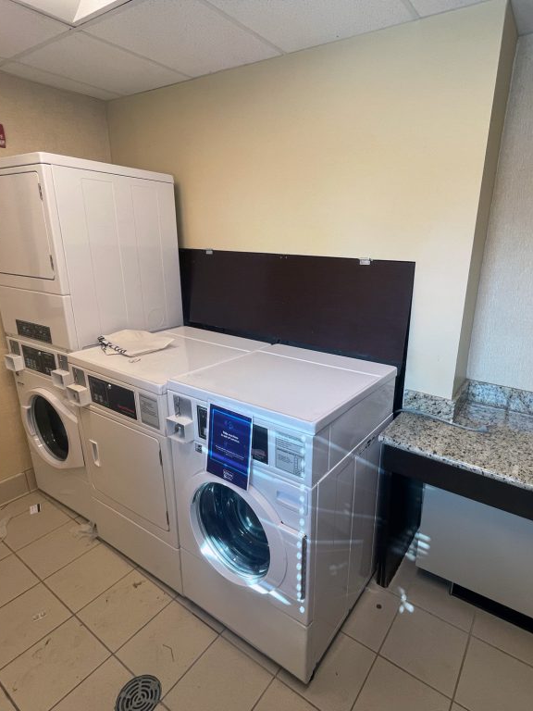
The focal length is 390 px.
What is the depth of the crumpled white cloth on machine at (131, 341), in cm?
184.1
